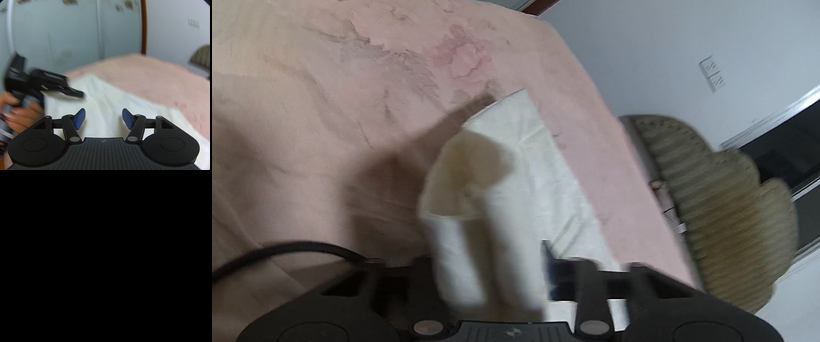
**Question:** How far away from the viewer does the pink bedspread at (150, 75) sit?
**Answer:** 16.0 in

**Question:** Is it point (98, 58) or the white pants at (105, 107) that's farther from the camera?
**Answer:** point (98, 58)

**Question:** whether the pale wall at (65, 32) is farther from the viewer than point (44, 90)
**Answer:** yes

